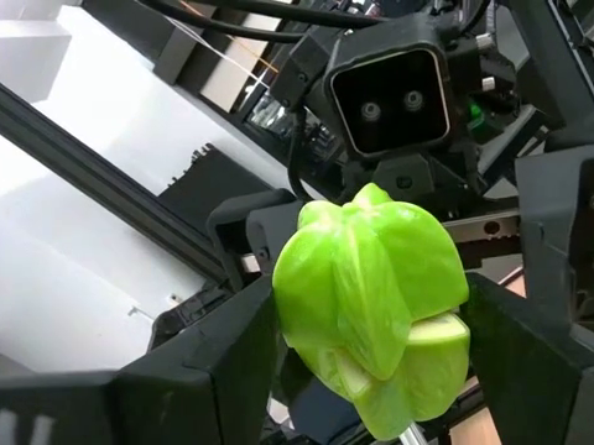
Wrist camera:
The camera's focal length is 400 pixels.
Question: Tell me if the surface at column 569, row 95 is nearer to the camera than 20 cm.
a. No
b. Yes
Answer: a.

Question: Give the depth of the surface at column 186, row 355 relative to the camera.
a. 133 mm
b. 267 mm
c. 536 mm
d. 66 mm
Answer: d.

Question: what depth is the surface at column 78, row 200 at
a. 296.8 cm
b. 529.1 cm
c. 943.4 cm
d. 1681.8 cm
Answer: a.

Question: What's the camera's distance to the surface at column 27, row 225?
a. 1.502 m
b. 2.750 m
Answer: b.

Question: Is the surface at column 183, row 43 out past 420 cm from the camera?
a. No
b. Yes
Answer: a.

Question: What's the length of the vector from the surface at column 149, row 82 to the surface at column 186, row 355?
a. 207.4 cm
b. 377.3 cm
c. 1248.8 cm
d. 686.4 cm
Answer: b.

